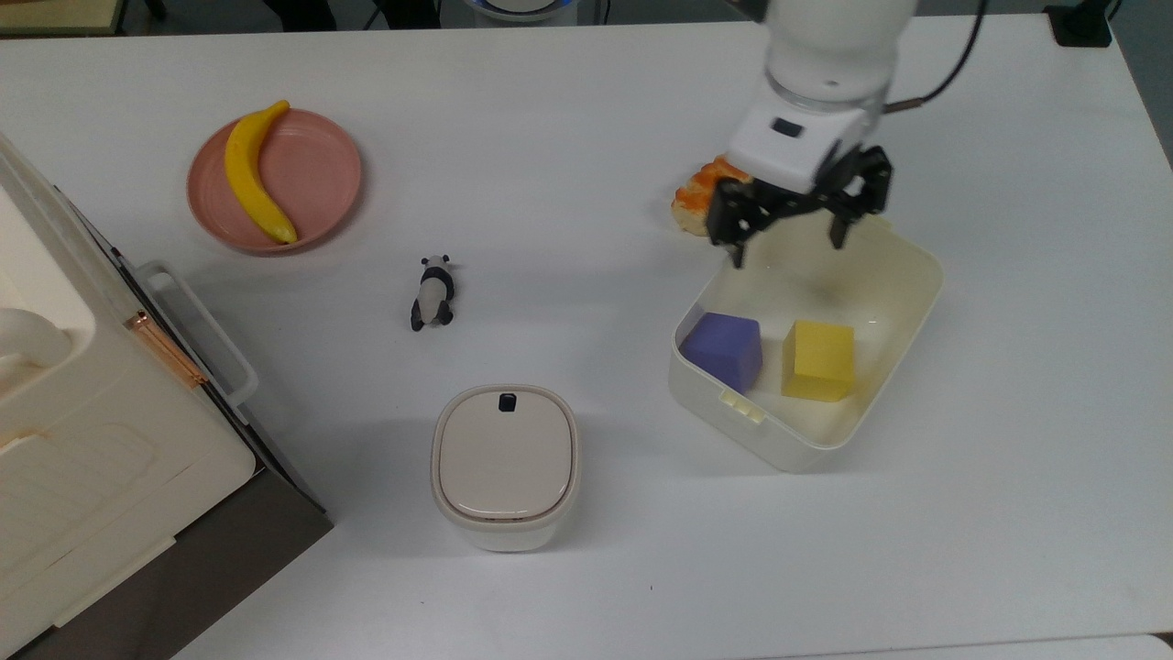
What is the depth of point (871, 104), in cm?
55.2
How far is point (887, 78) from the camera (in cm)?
54.4
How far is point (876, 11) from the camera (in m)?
0.482
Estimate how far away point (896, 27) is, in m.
0.499
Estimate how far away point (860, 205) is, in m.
0.704
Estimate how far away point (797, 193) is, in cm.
63.0
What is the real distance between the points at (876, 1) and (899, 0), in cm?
1.6
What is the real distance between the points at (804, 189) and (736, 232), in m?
0.152
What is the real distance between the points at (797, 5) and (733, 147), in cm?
10.0
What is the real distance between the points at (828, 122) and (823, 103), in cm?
1.3
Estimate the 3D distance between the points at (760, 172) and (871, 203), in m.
0.181
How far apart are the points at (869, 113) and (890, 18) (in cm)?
7.9
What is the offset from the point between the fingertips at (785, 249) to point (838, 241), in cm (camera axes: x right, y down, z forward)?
4.4, -0.6, -1.1
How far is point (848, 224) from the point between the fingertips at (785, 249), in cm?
6.0
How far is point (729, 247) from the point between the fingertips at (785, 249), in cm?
6.2
